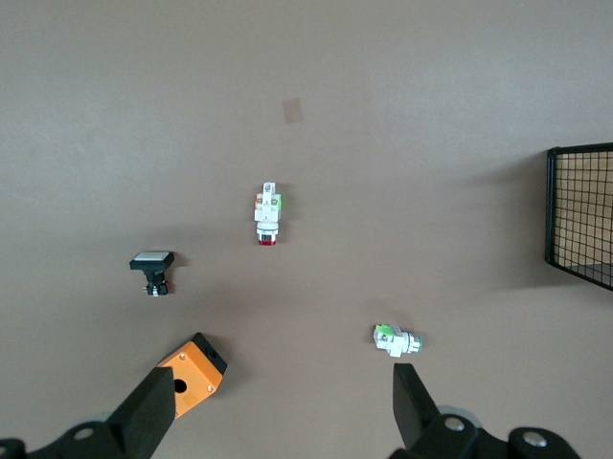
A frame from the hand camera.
the spot at pixel (535, 181) depth estimate: 49cm
depth to the spot at pixel (565, 31): 46cm
sensor-to-spot at pixel (8, 155) distance: 51cm
the spot at pixel (416, 357) depth: 55cm
the spot at pixel (539, 145) camera depth: 48cm
the spot at pixel (582, 347) distance from lens: 54cm
viewer distance to the spot at pixel (164, 276): 53cm
